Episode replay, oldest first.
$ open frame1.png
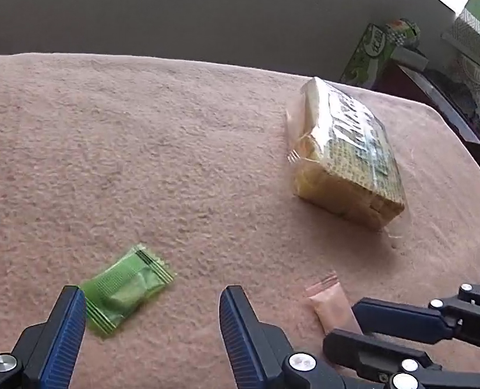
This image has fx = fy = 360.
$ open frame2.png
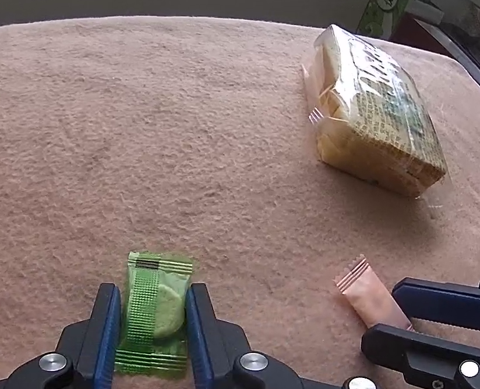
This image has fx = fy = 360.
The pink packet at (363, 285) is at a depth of 15 cm.
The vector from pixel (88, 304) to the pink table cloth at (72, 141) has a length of 8 cm.
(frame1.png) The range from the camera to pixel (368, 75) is 92 cm.
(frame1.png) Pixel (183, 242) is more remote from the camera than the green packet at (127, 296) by 4 cm.
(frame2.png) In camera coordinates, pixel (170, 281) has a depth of 12 cm.
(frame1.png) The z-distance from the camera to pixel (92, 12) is 59 cm.
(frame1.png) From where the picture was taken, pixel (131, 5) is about 61 cm away.
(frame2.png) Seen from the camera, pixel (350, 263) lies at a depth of 16 cm.
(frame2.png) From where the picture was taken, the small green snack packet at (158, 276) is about 12 cm away.
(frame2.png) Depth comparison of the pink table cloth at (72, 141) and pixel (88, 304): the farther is the pink table cloth at (72, 141).
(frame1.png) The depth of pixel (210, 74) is 30 cm.
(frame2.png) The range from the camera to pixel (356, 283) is 15 cm.
